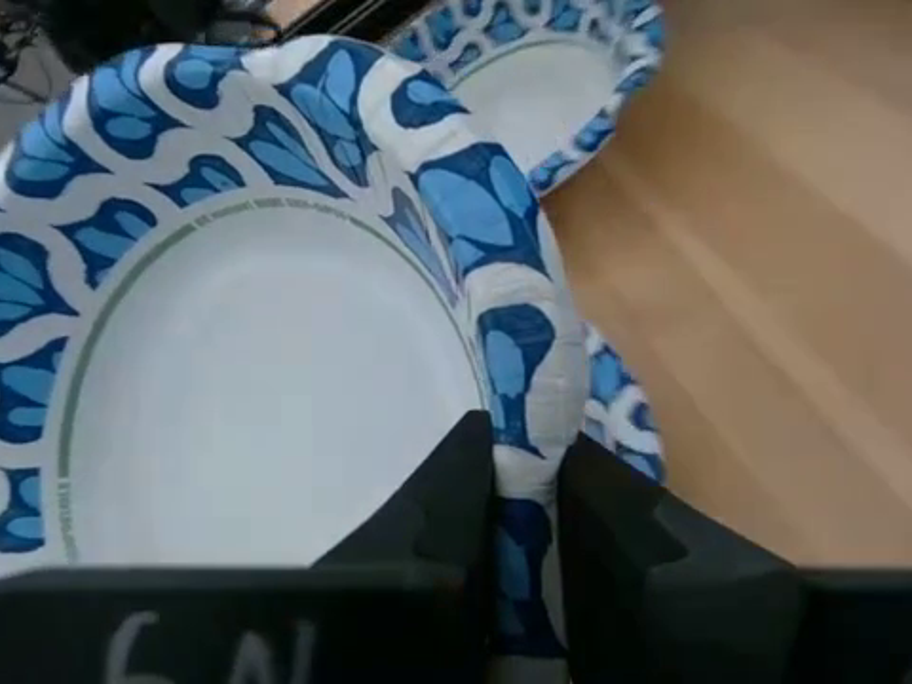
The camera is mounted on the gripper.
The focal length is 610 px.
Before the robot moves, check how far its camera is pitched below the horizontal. ~51 deg
